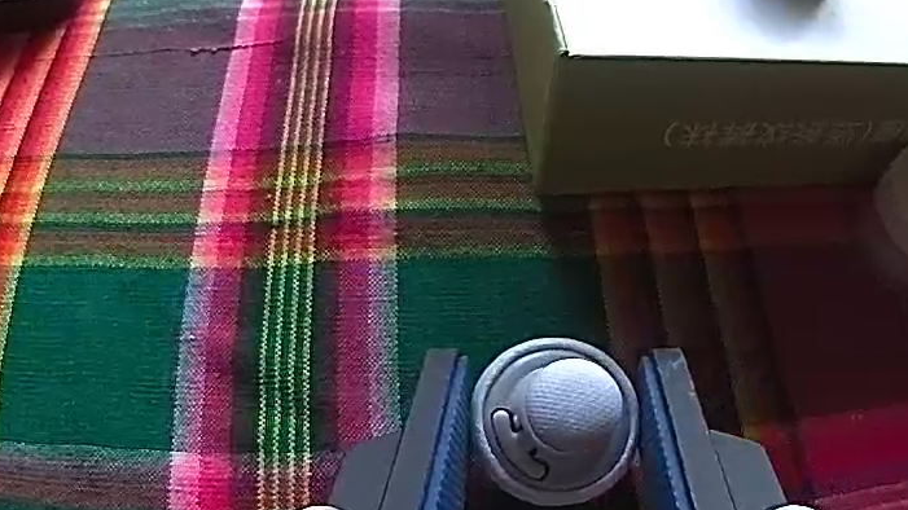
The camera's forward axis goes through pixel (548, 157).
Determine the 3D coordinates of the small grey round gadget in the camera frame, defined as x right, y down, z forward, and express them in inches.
(0.0, 1.3, 3.9)
